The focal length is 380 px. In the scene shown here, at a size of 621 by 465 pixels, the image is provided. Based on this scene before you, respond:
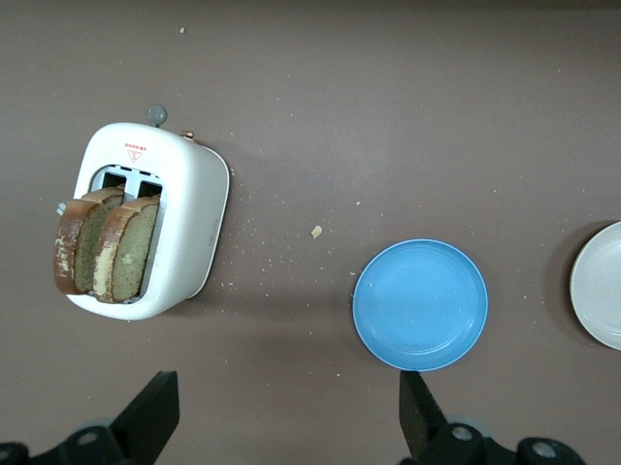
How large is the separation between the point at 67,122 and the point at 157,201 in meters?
0.291

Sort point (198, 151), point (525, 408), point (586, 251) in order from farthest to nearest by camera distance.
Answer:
1. point (525, 408)
2. point (586, 251)
3. point (198, 151)

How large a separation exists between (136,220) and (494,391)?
1.847 ft

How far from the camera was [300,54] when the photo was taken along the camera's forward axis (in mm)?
554

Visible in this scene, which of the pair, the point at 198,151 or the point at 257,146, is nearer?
the point at 198,151

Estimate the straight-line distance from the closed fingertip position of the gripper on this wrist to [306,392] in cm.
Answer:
46.0

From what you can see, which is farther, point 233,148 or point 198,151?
point 233,148

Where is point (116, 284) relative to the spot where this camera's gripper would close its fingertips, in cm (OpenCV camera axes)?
(-18.2, -1.5, 20.2)

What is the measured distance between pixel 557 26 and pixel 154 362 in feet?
2.588

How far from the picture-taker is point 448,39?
54.7 cm

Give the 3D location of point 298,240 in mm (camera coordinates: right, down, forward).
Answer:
(-23, 7, 572)

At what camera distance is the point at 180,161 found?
1.352 feet

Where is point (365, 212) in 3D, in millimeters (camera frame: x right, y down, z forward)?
(78, -36, 567)

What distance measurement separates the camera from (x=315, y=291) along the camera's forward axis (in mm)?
576

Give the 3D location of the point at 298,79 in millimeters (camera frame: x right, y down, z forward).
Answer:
(-23, -233, 557)

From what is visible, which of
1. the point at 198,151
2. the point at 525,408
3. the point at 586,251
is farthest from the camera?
the point at 525,408

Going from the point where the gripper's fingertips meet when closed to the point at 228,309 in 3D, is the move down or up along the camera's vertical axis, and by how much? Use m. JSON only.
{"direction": "down", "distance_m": 0.051}

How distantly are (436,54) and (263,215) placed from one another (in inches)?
13.74

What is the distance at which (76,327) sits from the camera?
1.931ft

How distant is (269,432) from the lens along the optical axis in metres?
0.592

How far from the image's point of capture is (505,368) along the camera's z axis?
575 mm

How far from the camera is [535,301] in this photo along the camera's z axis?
1.862ft

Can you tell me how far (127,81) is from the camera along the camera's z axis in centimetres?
56.3

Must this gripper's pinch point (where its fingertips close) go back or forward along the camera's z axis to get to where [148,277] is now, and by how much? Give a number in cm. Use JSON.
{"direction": "forward", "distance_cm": 25.2}

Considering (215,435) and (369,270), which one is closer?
(369,270)

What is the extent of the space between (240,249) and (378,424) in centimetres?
35.0

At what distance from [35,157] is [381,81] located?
54.0 cm
